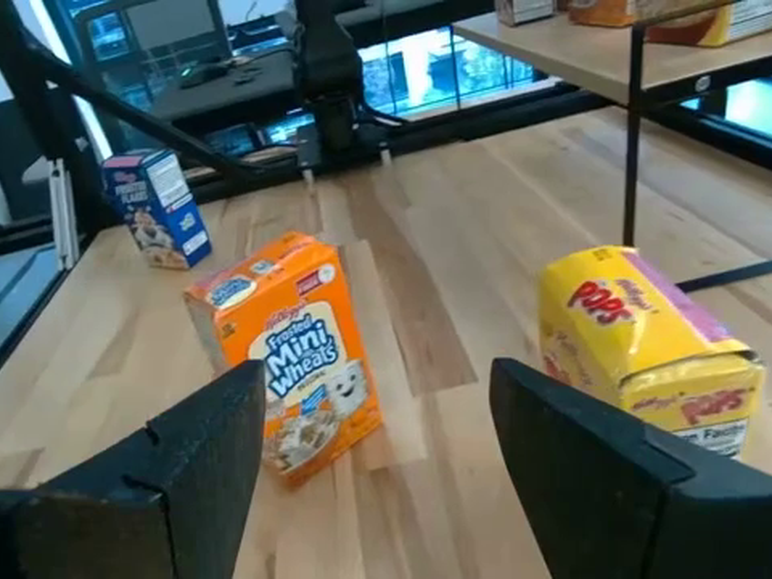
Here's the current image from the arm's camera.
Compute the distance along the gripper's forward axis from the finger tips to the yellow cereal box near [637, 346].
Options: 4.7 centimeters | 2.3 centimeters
4.7 centimeters

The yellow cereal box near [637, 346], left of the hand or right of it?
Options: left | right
right

